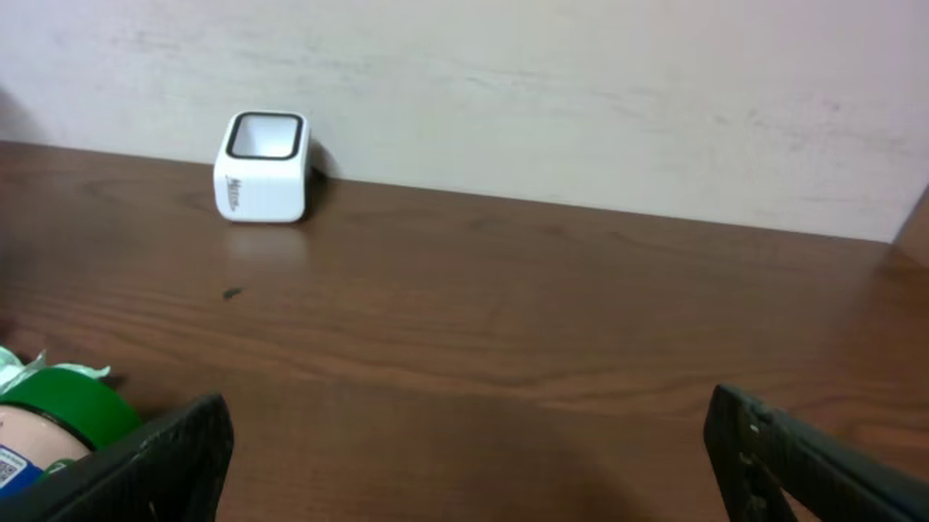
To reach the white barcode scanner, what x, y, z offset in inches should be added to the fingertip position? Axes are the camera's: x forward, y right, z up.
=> (14.7, -7.9, 4.9)
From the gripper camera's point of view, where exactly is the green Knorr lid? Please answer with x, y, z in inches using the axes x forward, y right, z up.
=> (8.4, -7.2, -2.4)
